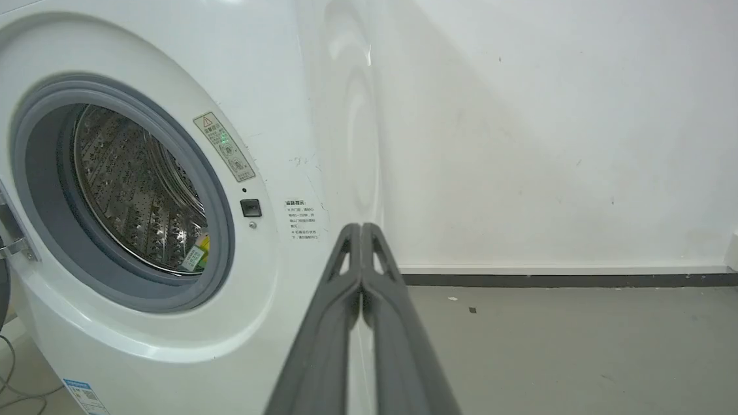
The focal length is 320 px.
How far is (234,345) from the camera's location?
44.5 centimetres

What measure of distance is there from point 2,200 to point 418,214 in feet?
2.67

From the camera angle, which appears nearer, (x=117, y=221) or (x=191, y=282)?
(x=191, y=282)

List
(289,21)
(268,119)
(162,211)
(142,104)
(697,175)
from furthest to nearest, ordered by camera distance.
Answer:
(697,175) > (162,211) > (142,104) > (268,119) > (289,21)

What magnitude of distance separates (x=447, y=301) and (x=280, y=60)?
782 millimetres

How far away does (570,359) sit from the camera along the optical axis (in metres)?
0.69

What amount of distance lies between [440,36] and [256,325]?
0.68m

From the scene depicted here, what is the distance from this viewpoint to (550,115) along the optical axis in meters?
0.74

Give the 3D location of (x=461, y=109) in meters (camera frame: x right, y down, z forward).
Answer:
(0.215, -0.230, 0.767)

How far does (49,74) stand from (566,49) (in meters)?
0.88

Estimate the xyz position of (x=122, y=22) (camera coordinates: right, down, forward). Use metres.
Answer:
(-0.237, -0.178, 0.294)

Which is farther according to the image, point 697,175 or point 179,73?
point 697,175

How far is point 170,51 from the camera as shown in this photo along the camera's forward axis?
0.30 m

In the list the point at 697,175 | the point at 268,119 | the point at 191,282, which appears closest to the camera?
the point at 268,119

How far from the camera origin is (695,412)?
552 millimetres

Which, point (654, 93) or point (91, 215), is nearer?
point (91, 215)

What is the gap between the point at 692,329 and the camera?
2.351 ft

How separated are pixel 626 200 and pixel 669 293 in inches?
11.14

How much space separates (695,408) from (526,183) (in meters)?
0.53

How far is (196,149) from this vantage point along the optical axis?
357 mm

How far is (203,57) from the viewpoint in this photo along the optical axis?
294 mm

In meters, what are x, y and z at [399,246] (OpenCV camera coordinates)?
(0.085, 0.113, 0.929)

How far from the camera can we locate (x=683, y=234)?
2.616 feet
